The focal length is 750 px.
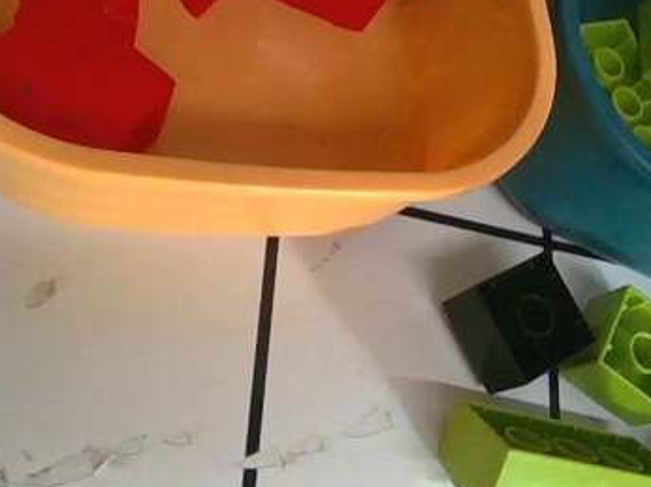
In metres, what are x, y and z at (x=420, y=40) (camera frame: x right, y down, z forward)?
(0.031, -0.068, 0.251)

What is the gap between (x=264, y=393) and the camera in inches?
8.18

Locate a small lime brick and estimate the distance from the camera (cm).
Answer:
[633, 354], 23.3 cm

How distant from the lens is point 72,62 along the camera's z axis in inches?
7.16

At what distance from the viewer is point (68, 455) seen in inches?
7.23

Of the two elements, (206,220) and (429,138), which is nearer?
(206,220)

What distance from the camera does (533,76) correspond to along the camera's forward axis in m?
0.197

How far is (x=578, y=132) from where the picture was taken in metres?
0.210

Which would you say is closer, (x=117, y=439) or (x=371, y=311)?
(x=117, y=439)

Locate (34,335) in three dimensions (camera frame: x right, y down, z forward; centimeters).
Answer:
(-7.6, 2.4, 19.0)

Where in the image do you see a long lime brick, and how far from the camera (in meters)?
(567, 474), 0.195 meters

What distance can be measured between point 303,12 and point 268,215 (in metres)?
0.095

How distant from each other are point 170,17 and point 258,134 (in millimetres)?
47

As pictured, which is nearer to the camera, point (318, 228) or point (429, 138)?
point (318, 228)

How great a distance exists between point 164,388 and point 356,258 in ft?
0.237

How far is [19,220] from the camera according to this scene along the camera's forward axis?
0.199 m

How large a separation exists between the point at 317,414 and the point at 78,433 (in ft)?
0.215

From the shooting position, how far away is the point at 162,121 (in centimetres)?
20.8

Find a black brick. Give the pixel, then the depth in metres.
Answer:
[516, 320], 0.221 metres

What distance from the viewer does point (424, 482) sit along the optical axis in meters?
0.217
